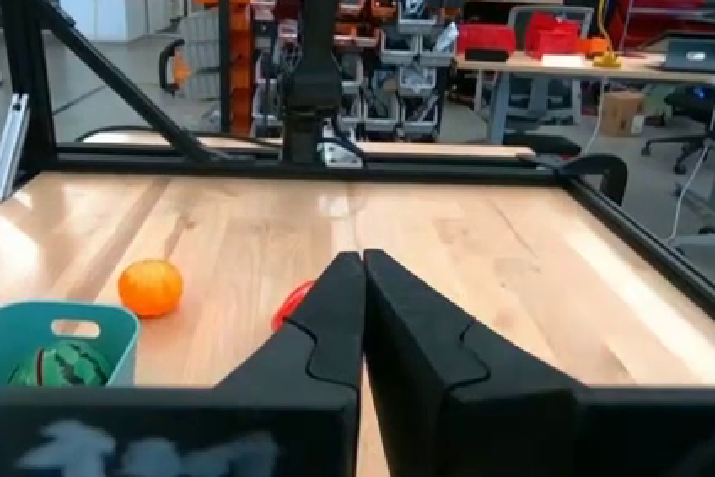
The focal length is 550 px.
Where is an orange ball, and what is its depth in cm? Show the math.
Position in the image: (152, 280)
Edges: (118, 288), (181, 288)
Apparent span = 181 - 118 = 63 px
Physical span ~ 5.0 cm
Depth = focal length * physical span / apparent span = 550 * 5.0 / 63 = 43.7 cm
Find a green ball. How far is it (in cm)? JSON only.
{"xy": [64, 363], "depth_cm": 30.8}
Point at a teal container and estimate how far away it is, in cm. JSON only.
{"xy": [17, 326], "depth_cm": 35.7}
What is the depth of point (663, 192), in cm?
294.6
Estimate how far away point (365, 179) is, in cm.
74.4
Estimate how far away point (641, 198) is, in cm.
289.2
